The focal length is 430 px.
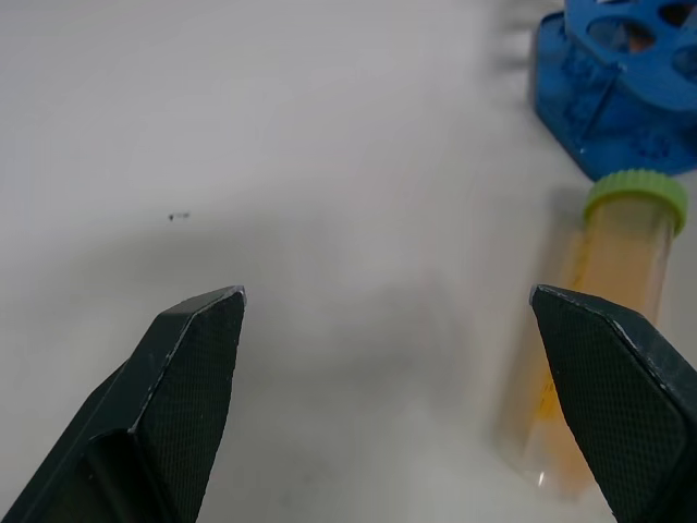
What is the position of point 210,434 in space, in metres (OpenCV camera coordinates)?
(-0.025, 0.031, 0.077)

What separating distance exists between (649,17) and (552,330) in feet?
0.61

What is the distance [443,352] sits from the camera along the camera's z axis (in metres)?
0.15

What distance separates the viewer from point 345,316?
156mm

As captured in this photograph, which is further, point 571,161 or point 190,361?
point 571,161

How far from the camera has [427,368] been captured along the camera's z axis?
0.488 feet

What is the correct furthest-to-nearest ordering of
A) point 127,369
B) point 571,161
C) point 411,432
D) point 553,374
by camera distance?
point 571,161 → point 411,432 → point 553,374 → point 127,369

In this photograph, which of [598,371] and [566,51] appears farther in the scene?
[566,51]

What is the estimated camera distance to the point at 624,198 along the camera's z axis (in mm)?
165

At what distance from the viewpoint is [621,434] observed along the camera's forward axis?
0.07 meters

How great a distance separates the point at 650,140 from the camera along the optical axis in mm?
184

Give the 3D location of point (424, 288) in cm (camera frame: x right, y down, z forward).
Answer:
(2.9, 1.0, 16.5)

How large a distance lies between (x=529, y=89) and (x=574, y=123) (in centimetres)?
4.3

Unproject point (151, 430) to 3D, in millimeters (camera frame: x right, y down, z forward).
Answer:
(-27, 23, 59)

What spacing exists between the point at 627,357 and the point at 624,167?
154 millimetres

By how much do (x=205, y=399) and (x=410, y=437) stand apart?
0.08 metres

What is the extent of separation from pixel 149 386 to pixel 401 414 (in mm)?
96

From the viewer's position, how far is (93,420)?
0.06 meters

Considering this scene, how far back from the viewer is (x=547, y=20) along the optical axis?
24.7 cm

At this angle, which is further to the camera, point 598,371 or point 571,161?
point 571,161

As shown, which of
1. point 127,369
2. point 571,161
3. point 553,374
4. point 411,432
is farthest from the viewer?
point 571,161

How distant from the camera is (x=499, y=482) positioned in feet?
0.43

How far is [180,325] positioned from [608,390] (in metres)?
0.07
